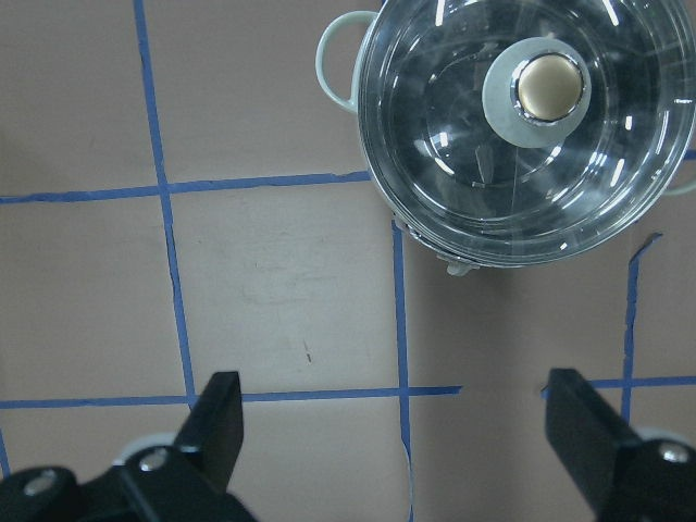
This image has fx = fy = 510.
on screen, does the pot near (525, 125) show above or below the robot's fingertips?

above

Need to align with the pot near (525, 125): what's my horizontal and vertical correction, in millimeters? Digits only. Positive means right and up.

(90, 87)

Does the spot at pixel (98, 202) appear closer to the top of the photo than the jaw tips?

yes

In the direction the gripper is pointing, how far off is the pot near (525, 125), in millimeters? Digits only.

183

